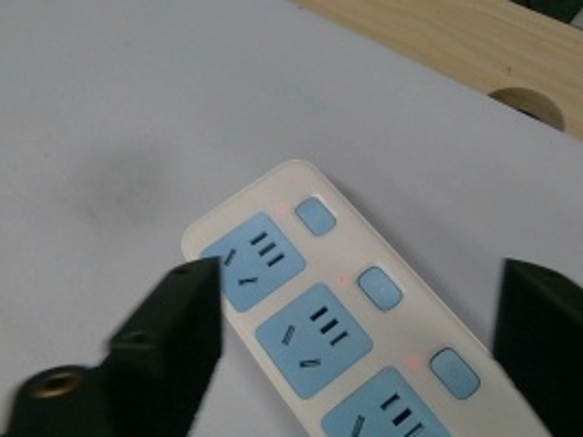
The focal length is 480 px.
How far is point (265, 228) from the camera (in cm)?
20.1
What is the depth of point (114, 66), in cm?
28.9
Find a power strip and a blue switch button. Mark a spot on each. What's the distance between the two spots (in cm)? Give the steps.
Power strip: pixel (420, 422), depth ≈ 16.4 cm
Blue switch button: pixel (453, 368), depth ≈ 17.1 cm
Gap in the image plane ≈ 2.2 cm
Depth gap = 17.1 - 16.4 = 0.7 cm
Distance = sqrt(gap in the image plane^2 + depth gap^2) = sqrt(2.2^2 + 0.7^2) = 2.3 cm
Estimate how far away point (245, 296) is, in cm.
19.0
